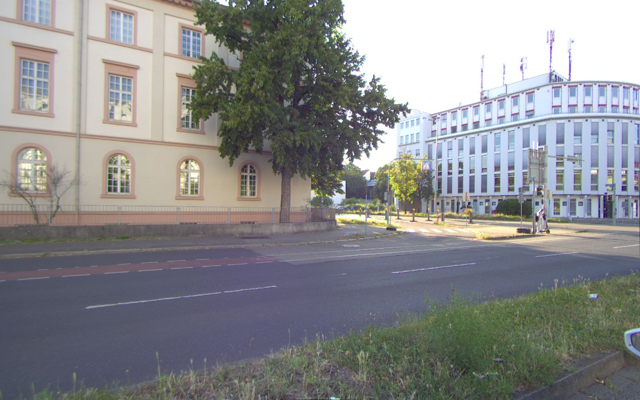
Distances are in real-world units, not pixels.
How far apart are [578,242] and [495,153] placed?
51.1 m

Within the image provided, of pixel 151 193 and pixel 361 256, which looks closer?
pixel 361 256

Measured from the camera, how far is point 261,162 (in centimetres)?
2135

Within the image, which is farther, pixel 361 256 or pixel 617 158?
pixel 617 158

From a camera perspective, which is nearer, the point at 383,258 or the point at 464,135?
the point at 383,258

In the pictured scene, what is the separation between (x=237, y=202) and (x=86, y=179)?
25.6 feet

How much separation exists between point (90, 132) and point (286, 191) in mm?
10450

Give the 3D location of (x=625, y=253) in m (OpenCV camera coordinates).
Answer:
(10.13, 1.63, 10.98)

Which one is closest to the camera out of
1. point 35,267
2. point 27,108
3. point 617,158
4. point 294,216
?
point 35,267

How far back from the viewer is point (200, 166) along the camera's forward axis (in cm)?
1949

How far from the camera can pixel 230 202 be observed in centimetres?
2039

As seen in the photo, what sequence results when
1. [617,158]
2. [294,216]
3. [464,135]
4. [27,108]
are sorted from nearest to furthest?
[27,108]
[294,216]
[617,158]
[464,135]

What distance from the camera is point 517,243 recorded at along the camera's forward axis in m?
14.2

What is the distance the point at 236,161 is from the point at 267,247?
9.74 metres

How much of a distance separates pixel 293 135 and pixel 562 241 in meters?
13.1

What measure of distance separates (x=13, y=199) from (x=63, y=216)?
202cm

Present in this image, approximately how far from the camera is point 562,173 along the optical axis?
5261cm

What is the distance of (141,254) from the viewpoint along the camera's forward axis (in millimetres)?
10375

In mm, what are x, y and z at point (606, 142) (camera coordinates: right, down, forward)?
(44999, -9141, 51914)

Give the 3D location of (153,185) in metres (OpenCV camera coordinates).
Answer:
(-9.38, -0.92, 18.27)

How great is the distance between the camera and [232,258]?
9.47 meters

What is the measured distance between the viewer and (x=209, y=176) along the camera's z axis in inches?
777

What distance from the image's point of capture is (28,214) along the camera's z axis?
51.4ft
